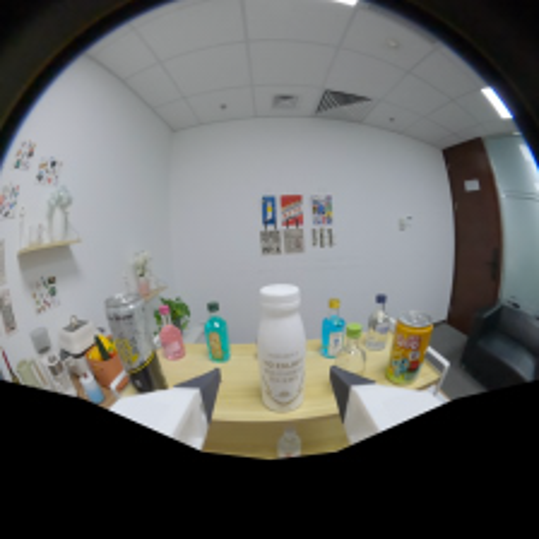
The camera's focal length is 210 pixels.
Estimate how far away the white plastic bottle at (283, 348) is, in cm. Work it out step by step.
Actual size ≈ 4.6 cm
Endpoints: (258, 348), (304, 348)
Size in the image = 304 − 258 = 46 px
Distance from the camera = focal length × actual size ÷ size in the image = 210 × 4.6 ÷ 46 = 21.0 cm
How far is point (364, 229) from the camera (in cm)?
199.7
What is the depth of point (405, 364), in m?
0.21
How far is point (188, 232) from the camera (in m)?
1.98
